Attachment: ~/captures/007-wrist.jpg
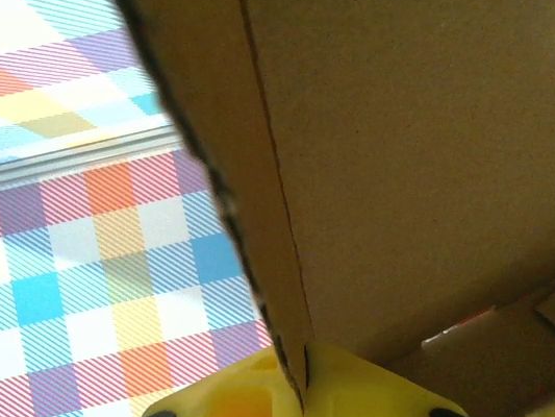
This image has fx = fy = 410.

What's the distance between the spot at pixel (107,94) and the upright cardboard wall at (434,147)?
Taking depth into account, the spot at pixel (107,94) and the upright cardboard wall at (434,147) are 23.6 inches apart.
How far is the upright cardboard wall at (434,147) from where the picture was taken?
The depth at the upright cardboard wall at (434,147) is 3.5 inches.
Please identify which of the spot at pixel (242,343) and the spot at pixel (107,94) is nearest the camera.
Between the spot at pixel (242,343) and the spot at pixel (107,94), the one that comes first in depth is the spot at pixel (107,94).
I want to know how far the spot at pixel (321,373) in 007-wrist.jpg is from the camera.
The spot at pixel (321,373) in 007-wrist.jpg has a depth from the camera of 3.0 inches.
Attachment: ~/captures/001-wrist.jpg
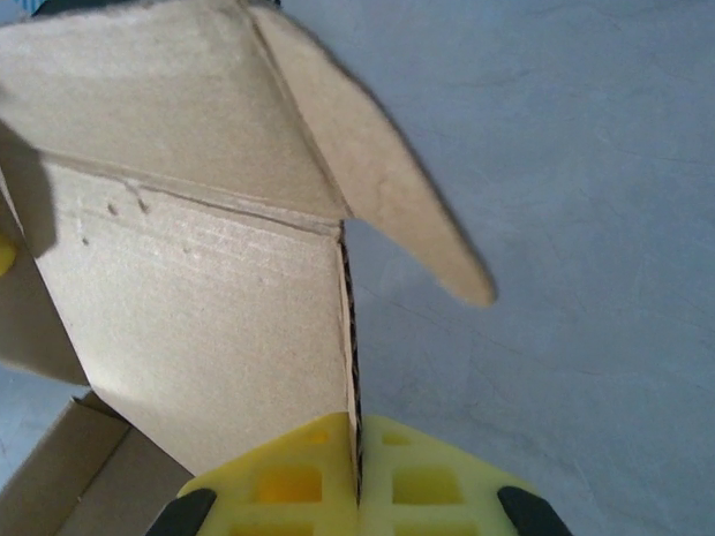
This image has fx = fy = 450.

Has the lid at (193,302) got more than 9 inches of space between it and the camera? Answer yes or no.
no
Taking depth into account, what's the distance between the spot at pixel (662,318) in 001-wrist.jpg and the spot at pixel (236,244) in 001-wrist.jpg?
Measured in 3D, the distance from the spot at pixel (662,318) in 001-wrist.jpg to the spot at pixel (236,244) in 001-wrist.jpg is 8.4 inches.
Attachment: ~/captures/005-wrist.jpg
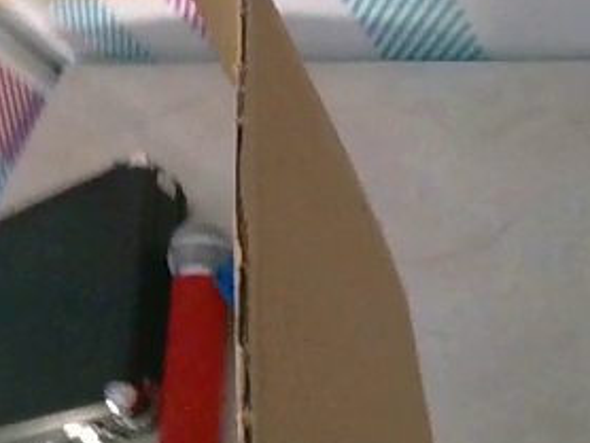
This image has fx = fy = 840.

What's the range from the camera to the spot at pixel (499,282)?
The camera sees the spot at pixel (499,282) at a depth of 19.7 inches.
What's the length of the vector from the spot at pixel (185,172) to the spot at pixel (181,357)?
Taking depth into account, the spot at pixel (185,172) and the spot at pixel (181,357) are 7.8 inches apart.
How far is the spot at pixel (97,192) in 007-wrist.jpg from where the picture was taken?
The range from the camera to the spot at pixel (97,192) in 007-wrist.jpg is 31.5 inches.
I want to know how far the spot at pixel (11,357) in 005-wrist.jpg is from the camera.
The spot at pixel (11,357) in 005-wrist.jpg is at a depth of 23.6 inches.
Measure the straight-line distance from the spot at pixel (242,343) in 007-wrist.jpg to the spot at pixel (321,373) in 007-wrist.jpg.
The distance from the spot at pixel (242,343) in 007-wrist.jpg to the spot at pixel (321,373) in 007-wrist.jpg is 28.8 inches.
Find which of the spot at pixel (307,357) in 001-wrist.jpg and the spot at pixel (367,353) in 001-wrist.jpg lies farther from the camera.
Between the spot at pixel (367,353) in 001-wrist.jpg and the spot at pixel (307,357) in 001-wrist.jpg, the one that lies farther from the camera is the spot at pixel (367,353) in 001-wrist.jpg.
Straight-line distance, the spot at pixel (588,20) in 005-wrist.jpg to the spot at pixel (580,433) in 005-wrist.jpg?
The 3D distance between the spot at pixel (588,20) in 005-wrist.jpg and the spot at pixel (580,433) in 005-wrist.jpg comes to 9.6 inches.
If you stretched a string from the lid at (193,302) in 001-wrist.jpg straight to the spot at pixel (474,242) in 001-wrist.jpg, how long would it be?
The distance from the lid at (193,302) in 001-wrist.jpg to the spot at pixel (474,242) in 001-wrist.jpg is 7.4 inches.
